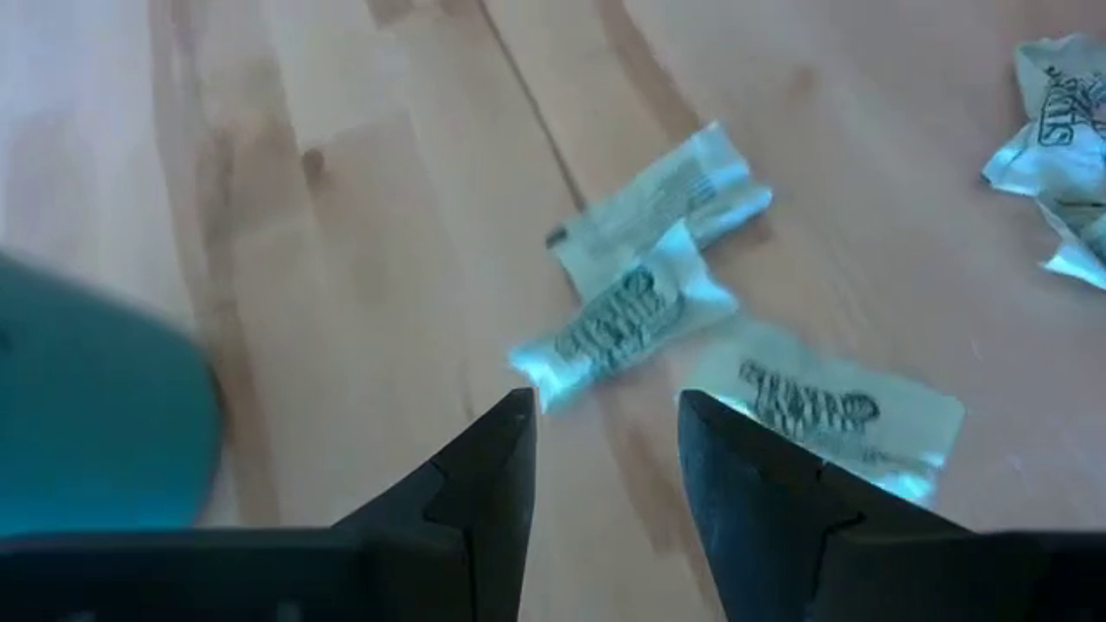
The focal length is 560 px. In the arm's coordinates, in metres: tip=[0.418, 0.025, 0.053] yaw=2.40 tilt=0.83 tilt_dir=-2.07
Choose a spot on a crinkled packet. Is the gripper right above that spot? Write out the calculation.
Crinkled packet: pixel (697, 187)
Where the gripper would land: (637, 454)
Offset right in the picture ≈ 0.024 m
Offset up in the picture ≈ 0.073 m
Picture right, in the arm's axes = (cos(yaw), sin(yaw)) = (cos(2.40), sin(2.40)) = (-0.737, 0.675)
Picture up, in the arm's axes = (-sin(yaw), cos(yaw)) = (-0.675, -0.737)
Move = offset right * picture right + offset up * picture up = 0.024 * (-0.737, 0.675) + 0.073 * (-0.675, -0.737) = (-0.067, -0.038) m
Goal = tip + move = (0.418, 0.025) + (-0.067, -0.038) = (0.351, -0.013) m
Length of the move = sqrt((-0.067)^2 + (-0.038)^2) = 0.077 m
Lined up (within 0.02 m)? 0.077 >= 0.02, so no
